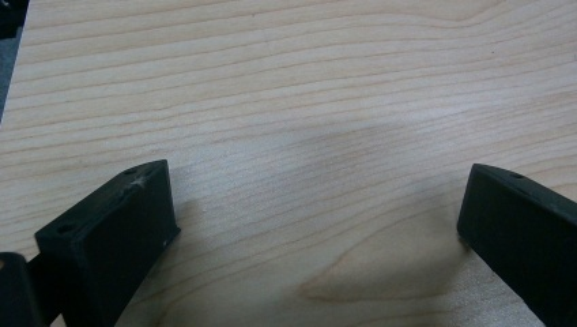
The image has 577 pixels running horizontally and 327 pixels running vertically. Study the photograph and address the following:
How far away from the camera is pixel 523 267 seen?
7.3 centimetres

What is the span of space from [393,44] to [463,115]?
5.0cm

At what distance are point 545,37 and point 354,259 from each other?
6.06 inches

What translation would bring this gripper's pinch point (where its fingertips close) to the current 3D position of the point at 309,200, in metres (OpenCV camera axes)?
(-0.001, 0.008, 0.010)

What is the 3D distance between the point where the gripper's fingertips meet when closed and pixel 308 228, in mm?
19

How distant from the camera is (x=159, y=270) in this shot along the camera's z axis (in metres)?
0.111

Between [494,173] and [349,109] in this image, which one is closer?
[494,173]

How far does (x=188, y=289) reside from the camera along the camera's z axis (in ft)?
0.363

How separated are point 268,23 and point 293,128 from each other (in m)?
0.062

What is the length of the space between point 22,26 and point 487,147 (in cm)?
23.8

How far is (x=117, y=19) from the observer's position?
0.153 meters

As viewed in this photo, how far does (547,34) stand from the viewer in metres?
0.154

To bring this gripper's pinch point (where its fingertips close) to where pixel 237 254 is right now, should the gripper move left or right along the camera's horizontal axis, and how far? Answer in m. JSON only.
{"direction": "left", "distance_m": 0.030}

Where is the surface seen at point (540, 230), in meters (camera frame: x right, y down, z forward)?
(0.058, 0.015, 0.067)

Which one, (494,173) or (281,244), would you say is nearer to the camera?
(494,173)

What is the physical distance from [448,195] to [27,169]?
178 mm

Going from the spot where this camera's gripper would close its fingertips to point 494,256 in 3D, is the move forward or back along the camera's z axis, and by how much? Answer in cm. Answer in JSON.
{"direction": "back", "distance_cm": 3.2}

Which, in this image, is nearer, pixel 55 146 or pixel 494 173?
pixel 494 173

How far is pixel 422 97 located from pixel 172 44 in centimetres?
12.6

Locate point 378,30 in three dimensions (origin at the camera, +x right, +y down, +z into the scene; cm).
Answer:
(4.8, -7.0, 15.5)

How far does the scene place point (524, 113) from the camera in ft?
0.458

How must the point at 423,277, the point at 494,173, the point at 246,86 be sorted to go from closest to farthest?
the point at 494,173
the point at 423,277
the point at 246,86

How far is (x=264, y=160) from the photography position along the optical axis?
129mm

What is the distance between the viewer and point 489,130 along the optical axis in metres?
0.136

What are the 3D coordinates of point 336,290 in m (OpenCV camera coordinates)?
(0.018, 0.048, 0.112)

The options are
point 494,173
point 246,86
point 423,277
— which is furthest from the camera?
point 246,86

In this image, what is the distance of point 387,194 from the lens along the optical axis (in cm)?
12.5
